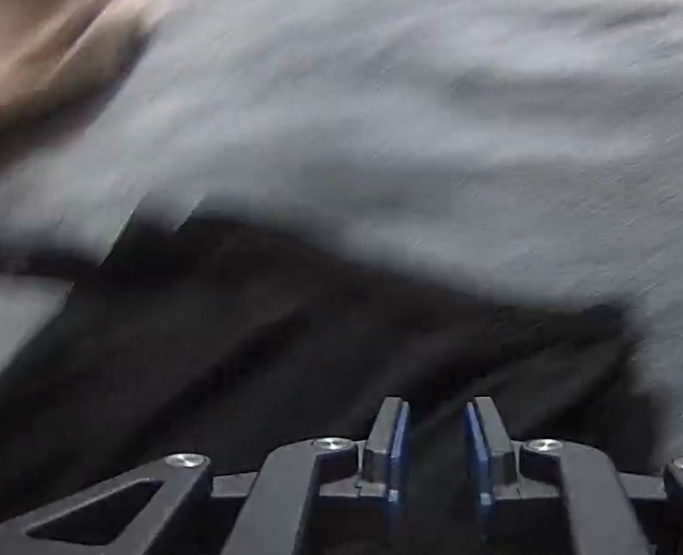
**what is distance of the point at (296, 57) to the camera
Give it in cm. Number only.**
42.8

**I want to know how far the point at (70, 243) is from the camera. Give it in cm. Number only.**
33.1

**Compare the depth of the point at (138, 418) and the point at (398, 198). Which is farther?**
point at (398, 198)

**How far away does the point at (65, 62) sit from the point where this was shot? Give it in cm. Number only.**
44.8

